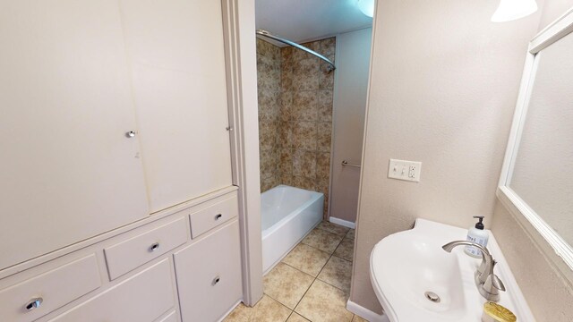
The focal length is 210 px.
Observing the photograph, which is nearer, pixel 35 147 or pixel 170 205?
pixel 35 147

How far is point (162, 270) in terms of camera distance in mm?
1039

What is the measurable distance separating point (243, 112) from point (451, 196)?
1241 millimetres

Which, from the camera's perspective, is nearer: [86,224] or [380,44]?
[86,224]

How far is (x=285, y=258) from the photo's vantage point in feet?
7.07

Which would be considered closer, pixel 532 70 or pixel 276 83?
pixel 532 70

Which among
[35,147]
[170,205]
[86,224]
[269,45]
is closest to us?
[35,147]

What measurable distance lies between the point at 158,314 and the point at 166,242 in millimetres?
370

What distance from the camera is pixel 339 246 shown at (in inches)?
92.4

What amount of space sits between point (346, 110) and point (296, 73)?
0.83m

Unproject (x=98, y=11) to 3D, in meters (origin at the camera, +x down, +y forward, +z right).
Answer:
(-0.53, 0.73, -0.66)

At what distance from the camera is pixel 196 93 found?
108 centimetres

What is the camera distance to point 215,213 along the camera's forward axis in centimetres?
125

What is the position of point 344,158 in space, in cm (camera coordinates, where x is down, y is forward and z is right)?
(-3, 263, 73)

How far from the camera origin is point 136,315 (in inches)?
37.7

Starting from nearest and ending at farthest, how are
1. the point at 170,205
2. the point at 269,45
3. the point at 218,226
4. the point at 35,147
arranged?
the point at 35,147 → the point at 170,205 → the point at 218,226 → the point at 269,45

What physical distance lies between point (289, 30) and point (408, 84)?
1.67m

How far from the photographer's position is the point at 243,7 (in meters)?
1.15

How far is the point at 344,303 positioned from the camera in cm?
162

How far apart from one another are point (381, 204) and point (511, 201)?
567 millimetres

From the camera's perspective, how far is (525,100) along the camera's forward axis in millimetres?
873

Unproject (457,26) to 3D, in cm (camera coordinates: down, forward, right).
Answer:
(-63, 98, 81)

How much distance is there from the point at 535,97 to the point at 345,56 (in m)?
1.87
